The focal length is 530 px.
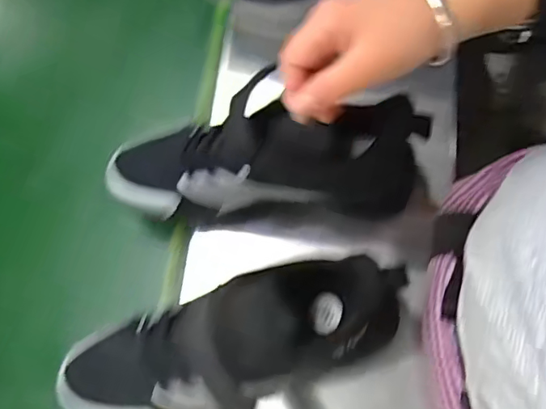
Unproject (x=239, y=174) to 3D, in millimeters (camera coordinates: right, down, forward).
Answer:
(-26, -24, 415)

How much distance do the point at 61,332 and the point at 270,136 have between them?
0.981ft

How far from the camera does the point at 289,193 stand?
441 mm

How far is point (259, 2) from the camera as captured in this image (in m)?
0.510

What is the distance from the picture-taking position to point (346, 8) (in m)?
0.304

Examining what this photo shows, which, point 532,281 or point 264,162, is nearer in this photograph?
point 532,281

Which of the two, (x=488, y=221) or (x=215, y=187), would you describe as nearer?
(x=488, y=221)

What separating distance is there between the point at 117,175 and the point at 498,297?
323 millimetres

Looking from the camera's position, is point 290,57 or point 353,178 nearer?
point 290,57

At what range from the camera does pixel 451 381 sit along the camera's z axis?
0.367 meters

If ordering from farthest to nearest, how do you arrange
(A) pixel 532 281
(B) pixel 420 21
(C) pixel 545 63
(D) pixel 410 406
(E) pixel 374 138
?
(D) pixel 410 406
(E) pixel 374 138
(C) pixel 545 63
(B) pixel 420 21
(A) pixel 532 281

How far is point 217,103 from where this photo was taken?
21.46 inches

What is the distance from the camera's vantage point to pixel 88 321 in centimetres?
53.9

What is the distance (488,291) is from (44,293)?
0.427m

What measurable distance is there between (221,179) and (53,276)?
23.5 centimetres

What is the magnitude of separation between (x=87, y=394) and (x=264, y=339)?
0.145 meters

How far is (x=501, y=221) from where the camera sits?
300 mm

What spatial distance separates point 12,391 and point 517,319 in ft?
1.451

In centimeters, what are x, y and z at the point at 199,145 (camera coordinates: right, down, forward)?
(-6.1, -5.0, 44.7)

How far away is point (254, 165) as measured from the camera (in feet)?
1.347

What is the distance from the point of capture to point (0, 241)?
53.8 cm

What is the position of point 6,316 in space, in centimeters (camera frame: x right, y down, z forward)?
(-25.4, 10.7, 52.1)

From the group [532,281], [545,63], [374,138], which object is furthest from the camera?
[374,138]
